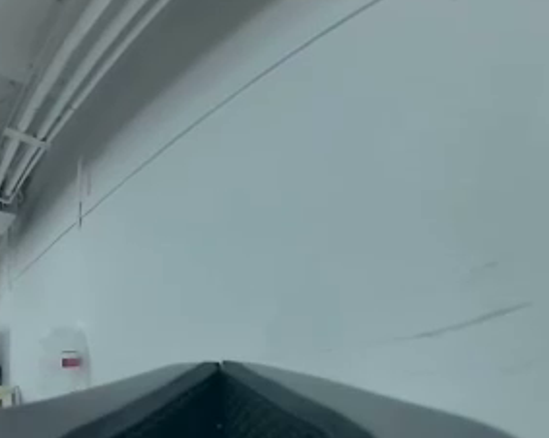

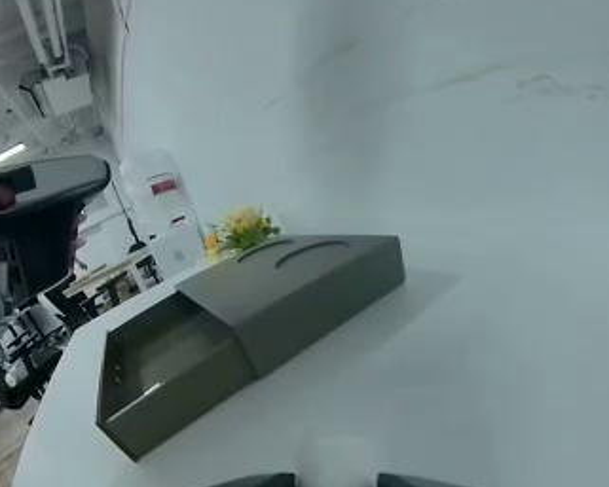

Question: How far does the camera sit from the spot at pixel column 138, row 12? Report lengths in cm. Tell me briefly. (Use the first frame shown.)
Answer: 118 centimetres from the camera.

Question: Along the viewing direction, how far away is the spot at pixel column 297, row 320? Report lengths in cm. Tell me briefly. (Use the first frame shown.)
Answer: About 84 centimetres.

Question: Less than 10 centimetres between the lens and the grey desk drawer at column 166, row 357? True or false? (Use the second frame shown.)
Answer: false

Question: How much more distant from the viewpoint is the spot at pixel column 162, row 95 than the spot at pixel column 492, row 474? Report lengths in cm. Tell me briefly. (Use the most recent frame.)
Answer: Roughly 116 centimetres.

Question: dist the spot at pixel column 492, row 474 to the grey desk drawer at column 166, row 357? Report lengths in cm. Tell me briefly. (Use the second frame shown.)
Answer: Approximately 34 centimetres.

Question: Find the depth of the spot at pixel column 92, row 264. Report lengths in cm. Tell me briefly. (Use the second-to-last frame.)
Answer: 153 centimetres, roughly.

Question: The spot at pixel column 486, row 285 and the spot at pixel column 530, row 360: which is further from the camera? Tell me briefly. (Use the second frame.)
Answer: Looks like the spot at pixel column 486, row 285.

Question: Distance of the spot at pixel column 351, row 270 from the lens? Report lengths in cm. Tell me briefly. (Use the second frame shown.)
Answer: Roughly 25 centimetres.

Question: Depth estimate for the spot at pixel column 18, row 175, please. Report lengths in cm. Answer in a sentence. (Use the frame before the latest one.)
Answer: It's about 185 centimetres away.

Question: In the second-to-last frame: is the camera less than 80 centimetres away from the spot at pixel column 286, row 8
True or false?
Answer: false

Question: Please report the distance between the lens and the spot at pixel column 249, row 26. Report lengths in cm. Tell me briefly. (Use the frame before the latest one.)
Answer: 124 centimetres or so.

